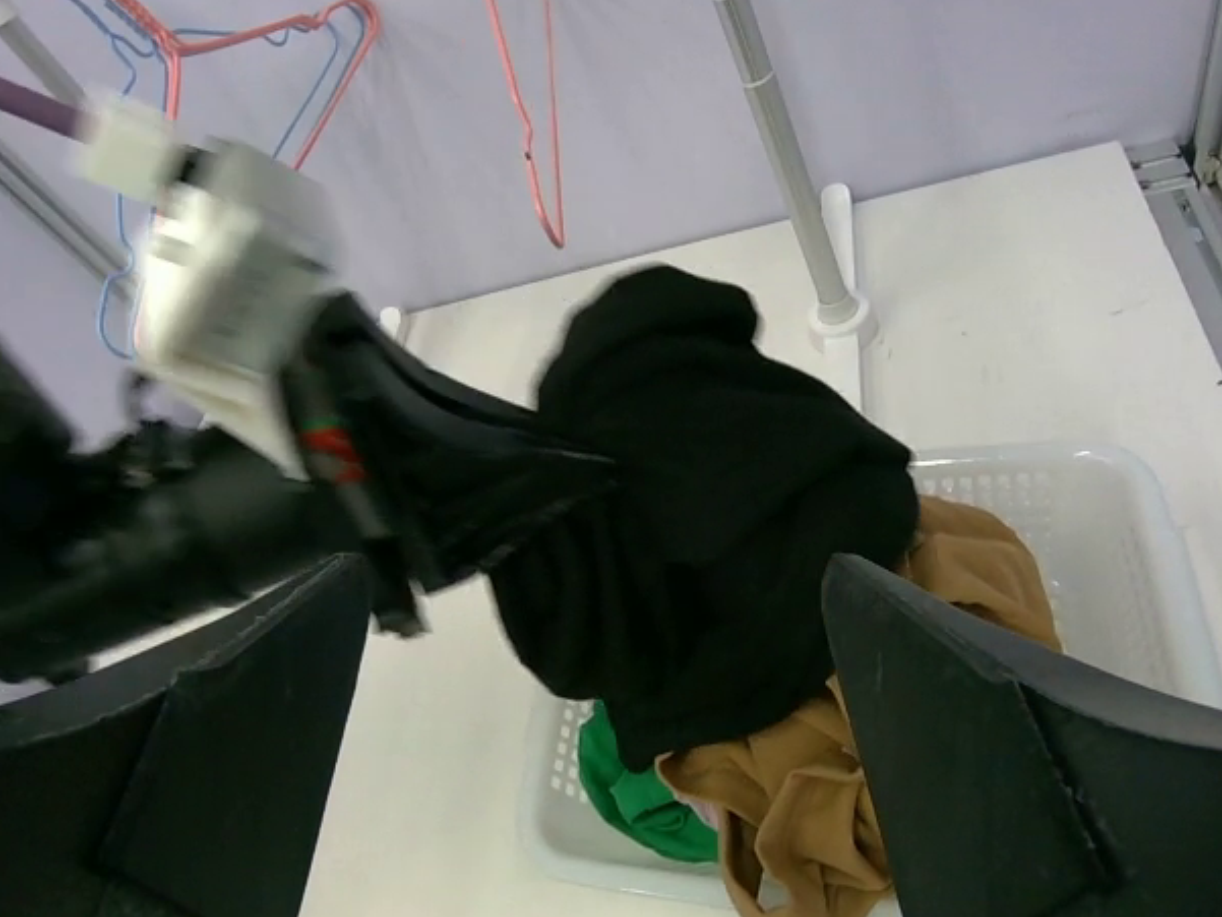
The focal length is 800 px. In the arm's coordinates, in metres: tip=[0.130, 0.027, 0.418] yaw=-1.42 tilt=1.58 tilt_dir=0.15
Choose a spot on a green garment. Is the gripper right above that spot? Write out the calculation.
Green garment: at (633, 802)
Going straight down, the gripper lands at: (855, 900)
Offset right in the picture ≈ -0.117 m
Offset up in the picture ≈ 0.067 m
Picture right, in the arm's axes = (cos(yaw), sin(yaw)) = (cos(-1.42), sin(-1.42)) = (0.150, -0.989)
Picture up, in the arm's axes = (-sin(yaw), cos(yaw)) = (0.989, 0.150)
Move = offset right × picture right + offset up × picture up = -0.117 × (0.150, -0.989) + 0.067 × (0.989, 0.150) = (0.049, 0.126) m
New position = tip + move = (0.130, 0.027) + (0.049, 0.126) = (0.179, 0.153) m
Distance to move = √(0.049² + 0.126²) = 0.135 m
Lined up (within 0.02 m)? 0.135 ≥ 0.02, so no
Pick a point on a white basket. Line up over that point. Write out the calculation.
White basket: at (1086, 507)
Going straight down, the gripper lands at: (855, 900)
Offset right in the picture ≈ 0.168 m
Offset up in the picture ≈ 0.197 m
Picture right, in the arm's axes = (cos(yaw), sin(yaw)) = (cos(-1.42), sin(-1.42)) = (0.150, -0.989)
Picture up, in the arm's axes = (-sin(yaw), cos(yaw)) = (0.989, 0.150)
Move = offset right × picture right + offset up × picture up = 0.168 × (0.150, -0.989) + 0.197 × (0.989, 0.150) = (0.220, -0.137) m
New position = tip + move = (0.130, 0.027) + (0.220, -0.137) = (0.350, -0.110) m
Distance to move = √(0.220² + (-0.137)²) = 0.259 m
Already lined up (within 0.02 m)? 0.259 ≥ 0.02, so no
